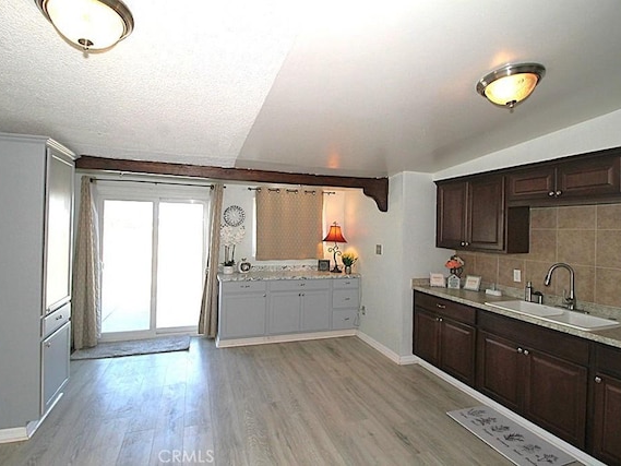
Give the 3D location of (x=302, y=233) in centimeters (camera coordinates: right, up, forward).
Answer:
(-13, 0, 508)

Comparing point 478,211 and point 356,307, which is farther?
point 356,307

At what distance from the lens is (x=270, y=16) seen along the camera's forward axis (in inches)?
50.6

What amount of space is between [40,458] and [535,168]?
4.30m

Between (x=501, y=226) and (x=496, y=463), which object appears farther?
(x=501, y=226)

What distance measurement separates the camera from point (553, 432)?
2.40 meters

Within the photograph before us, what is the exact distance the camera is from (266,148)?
2921 mm

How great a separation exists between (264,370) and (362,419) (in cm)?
128

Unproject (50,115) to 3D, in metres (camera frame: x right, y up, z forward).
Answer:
(-1.79, 0.81, 2.13)

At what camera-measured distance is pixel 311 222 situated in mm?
5118

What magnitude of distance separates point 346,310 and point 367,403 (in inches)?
73.4

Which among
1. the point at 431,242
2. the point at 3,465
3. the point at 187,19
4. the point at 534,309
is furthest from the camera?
the point at 431,242

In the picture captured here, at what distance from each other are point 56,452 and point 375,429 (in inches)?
90.9

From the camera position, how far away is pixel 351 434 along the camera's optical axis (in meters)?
2.47

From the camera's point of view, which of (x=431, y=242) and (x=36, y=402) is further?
(x=431, y=242)

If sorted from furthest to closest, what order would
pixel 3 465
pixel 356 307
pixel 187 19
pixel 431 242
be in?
pixel 356 307
pixel 431 242
pixel 3 465
pixel 187 19

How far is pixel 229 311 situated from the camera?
164 inches

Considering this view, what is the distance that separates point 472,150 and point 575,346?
6.06 feet

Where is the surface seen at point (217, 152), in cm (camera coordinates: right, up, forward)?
(-88, 76, 297)

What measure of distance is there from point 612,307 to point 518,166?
130 cm

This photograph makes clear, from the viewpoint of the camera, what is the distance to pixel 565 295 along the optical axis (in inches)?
112

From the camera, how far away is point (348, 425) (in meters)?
2.60

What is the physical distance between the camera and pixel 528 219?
3.21 meters
